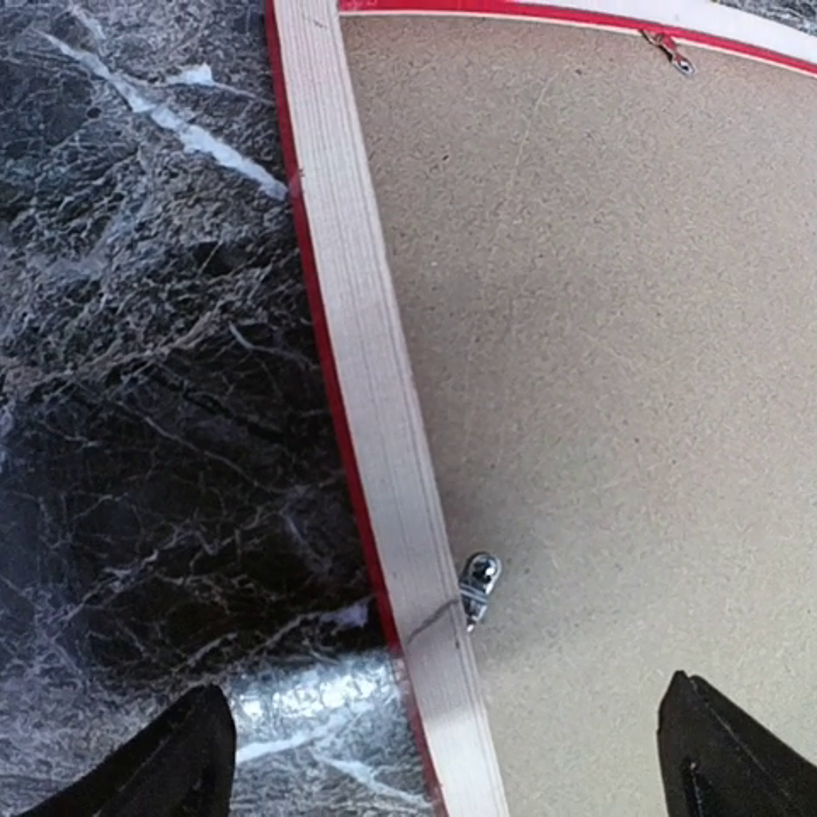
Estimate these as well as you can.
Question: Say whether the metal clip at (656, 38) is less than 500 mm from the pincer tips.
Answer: yes

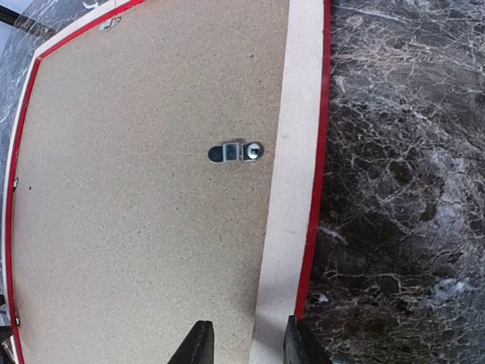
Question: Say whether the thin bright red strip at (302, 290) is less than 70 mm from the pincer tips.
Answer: yes

